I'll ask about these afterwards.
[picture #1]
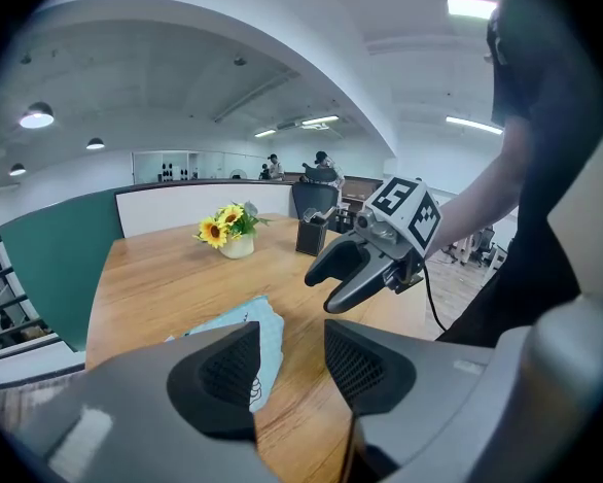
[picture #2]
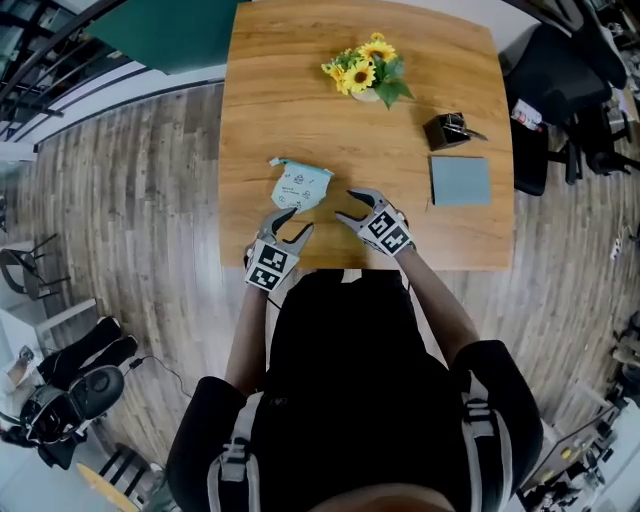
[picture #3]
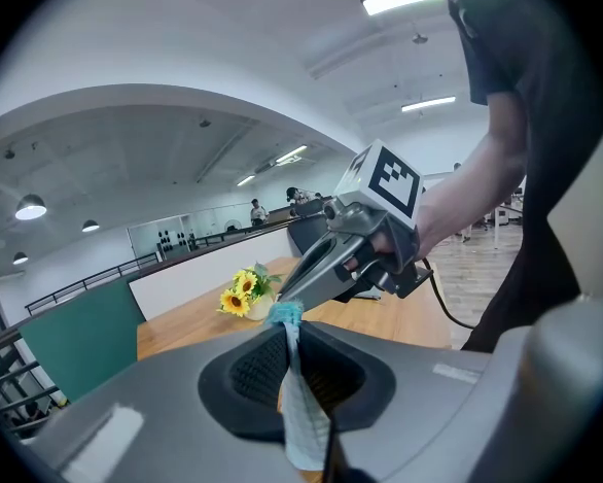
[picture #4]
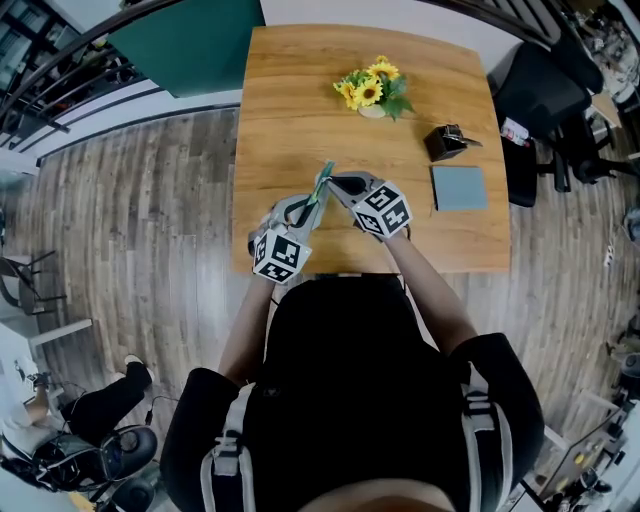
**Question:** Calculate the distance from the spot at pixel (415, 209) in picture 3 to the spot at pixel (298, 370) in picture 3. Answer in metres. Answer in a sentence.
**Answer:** The Euclidean distance from the spot at pixel (415, 209) in picture 3 to the spot at pixel (298, 370) in picture 3 measures 0.17 m.

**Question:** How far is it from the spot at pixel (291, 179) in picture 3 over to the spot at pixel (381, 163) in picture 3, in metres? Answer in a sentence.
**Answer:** Taking depth into account, the spot at pixel (291, 179) in picture 3 and the spot at pixel (381, 163) in picture 3 are 5.56 m apart.

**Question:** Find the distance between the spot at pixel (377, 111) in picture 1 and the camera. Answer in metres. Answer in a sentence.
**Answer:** The image puts the spot at pixel (377, 111) in picture 1 at a depth of 2.18 m.

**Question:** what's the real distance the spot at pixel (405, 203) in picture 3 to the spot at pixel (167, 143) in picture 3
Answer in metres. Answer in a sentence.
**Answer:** The real-world distance between the spot at pixel (405, 203) in picture 3 and the spot at pixel (167, 143) in picture 3 is approximately 4.05 m.

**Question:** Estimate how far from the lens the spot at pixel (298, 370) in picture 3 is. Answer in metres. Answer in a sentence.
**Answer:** The spot at pixel (298, 370) in picture 3 lies at roughly 0.09 m from the camera.

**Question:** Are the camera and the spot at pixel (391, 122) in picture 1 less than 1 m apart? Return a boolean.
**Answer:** false

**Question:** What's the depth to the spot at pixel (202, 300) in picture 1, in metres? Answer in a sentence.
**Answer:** The spot at pixel (202, 300) in picture 1 has a depth from the camera of 0.30 m.

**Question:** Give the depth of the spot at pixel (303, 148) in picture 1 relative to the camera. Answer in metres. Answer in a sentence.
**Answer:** The spot at pixel (303, 148) in picture 1 has a depth from the camera of 4.93 m.

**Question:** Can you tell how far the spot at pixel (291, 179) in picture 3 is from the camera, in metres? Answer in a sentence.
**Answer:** The spot at pixel (291, 179) in picture 3 lies at roughly 5.25 m from the camera.

